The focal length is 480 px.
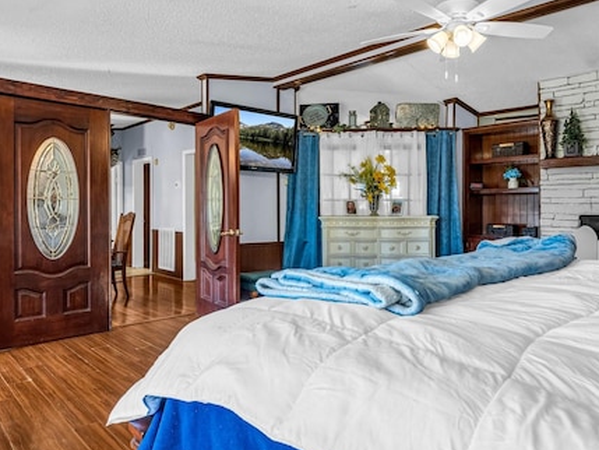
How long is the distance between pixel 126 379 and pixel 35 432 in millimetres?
736

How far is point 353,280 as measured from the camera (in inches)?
54.1

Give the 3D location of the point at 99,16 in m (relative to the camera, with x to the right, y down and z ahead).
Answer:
(-1.46, -1.54, 3.60)

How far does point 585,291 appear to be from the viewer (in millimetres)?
1528

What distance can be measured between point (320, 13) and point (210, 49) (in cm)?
124

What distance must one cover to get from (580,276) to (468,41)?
1.76 metres

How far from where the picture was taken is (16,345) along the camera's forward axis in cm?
379

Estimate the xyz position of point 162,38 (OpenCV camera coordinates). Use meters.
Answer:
(-1.15, -1.58, 4.11)

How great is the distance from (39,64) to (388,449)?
207 inches

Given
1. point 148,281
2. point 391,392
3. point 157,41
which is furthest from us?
point 148,281

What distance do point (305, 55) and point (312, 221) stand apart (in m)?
2.04

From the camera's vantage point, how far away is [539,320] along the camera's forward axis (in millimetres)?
1163

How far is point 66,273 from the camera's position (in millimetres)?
4030

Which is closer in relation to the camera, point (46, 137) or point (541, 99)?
point (46, 137)

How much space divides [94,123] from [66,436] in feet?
8.79

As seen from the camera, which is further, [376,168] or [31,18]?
[376,168]

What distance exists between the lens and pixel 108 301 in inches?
169

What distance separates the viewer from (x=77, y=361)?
137 inches

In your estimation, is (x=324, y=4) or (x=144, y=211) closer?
(x=324, y=4)

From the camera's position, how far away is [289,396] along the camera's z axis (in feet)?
3.17

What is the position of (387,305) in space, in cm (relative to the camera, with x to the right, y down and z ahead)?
(23, 21, 125)

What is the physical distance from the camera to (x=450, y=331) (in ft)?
3.47

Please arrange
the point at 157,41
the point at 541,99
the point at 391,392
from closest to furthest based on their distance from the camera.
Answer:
1. the point at 391,392
2. the point at 157,41
3. the point at 541,99
